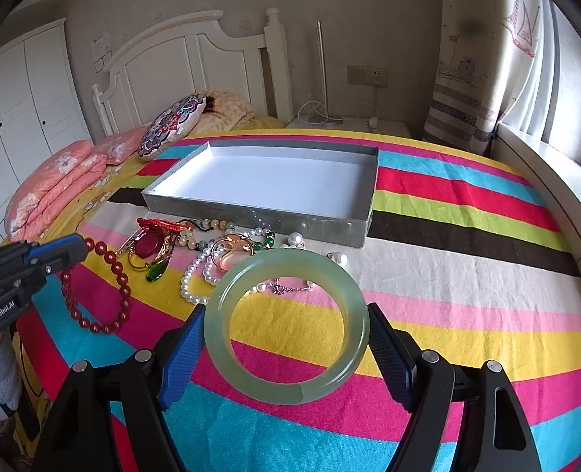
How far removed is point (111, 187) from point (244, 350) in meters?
1.007

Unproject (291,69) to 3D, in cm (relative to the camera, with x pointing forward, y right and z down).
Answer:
(90.5, 0.9, -75.8)

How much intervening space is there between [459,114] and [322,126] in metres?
0.529

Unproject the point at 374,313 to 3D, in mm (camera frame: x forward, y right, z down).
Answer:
(101, 39, 35)

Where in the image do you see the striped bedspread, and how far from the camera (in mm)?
[460,285], 172 mm

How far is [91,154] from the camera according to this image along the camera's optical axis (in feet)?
3.022

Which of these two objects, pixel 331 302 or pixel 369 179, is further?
pixel 369 179

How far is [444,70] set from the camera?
51.2cm

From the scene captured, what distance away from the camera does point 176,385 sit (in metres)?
0.067

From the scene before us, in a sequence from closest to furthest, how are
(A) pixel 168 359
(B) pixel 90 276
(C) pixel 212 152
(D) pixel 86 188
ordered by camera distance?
(A) pixel 168 359, (B) pixel 90 276, (C) pixel 212 152, (D) pixel 86 188

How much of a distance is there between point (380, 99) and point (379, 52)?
0.227 m

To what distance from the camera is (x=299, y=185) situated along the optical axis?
29.8 centimetres

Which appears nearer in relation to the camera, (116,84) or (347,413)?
(347,413)

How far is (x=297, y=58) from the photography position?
0.861 metres

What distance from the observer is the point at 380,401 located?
119 mm

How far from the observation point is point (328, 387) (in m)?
0.086

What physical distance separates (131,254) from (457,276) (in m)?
0.345

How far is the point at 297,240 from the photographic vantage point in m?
0.217
